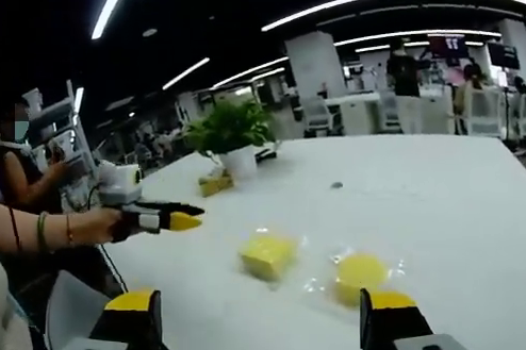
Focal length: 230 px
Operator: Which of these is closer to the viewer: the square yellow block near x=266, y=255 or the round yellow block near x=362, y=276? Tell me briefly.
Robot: The closer one is the round yellow block.
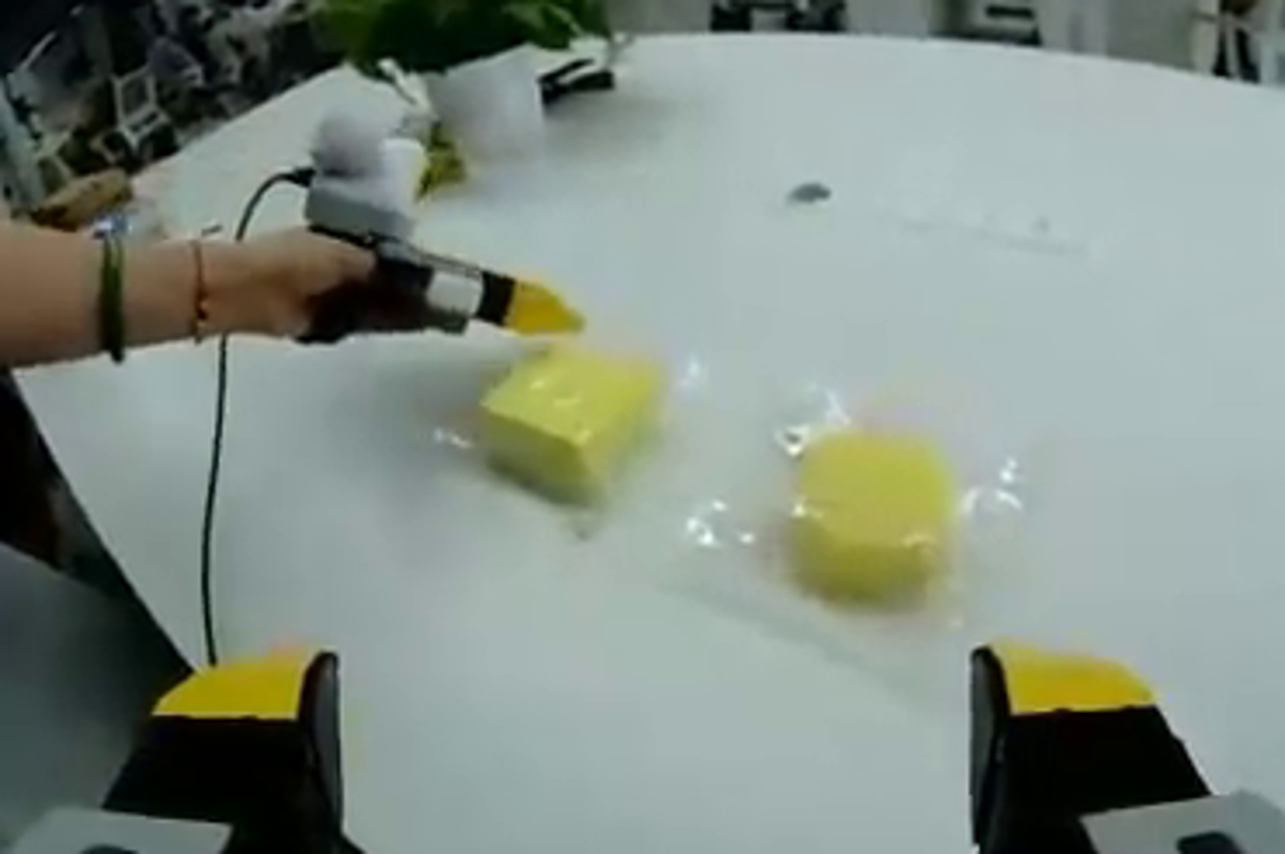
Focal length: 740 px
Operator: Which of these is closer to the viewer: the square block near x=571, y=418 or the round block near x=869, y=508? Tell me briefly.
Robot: The closer one is the round block.
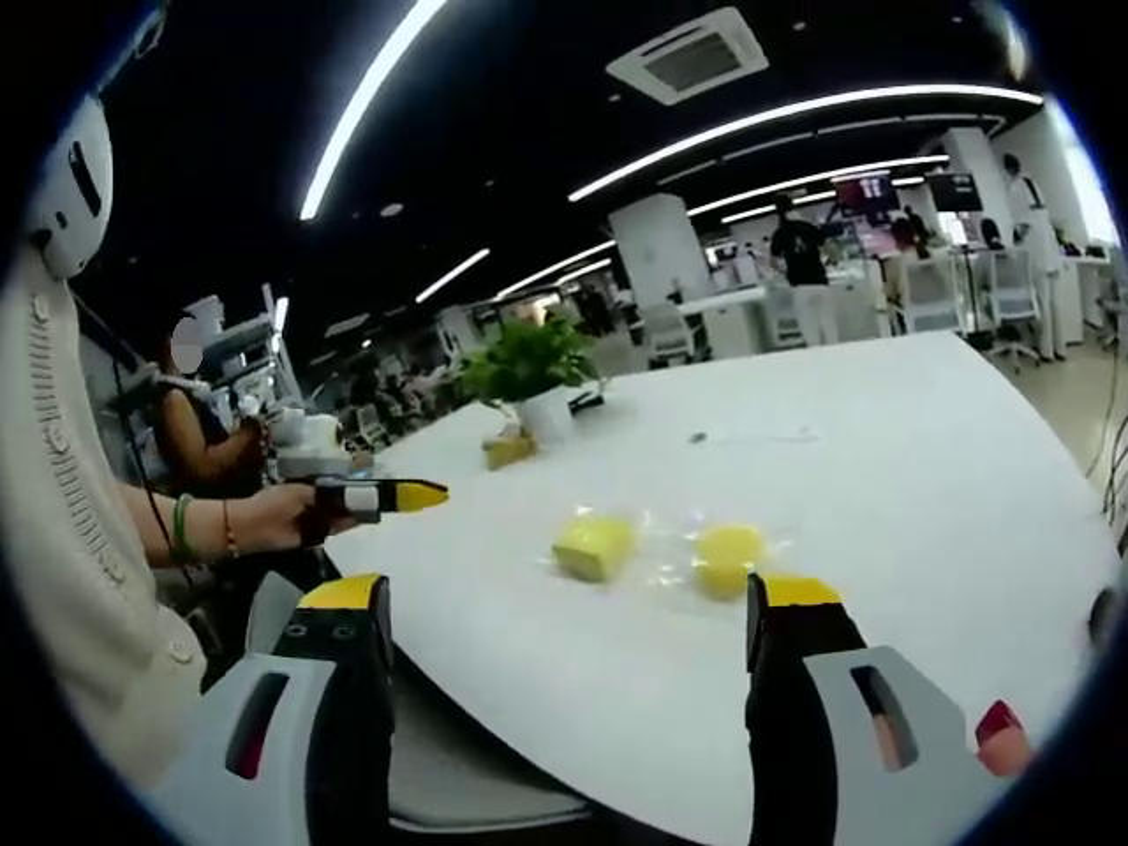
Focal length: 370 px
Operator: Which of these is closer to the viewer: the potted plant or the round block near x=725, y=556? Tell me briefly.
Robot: The closer one is the round block.
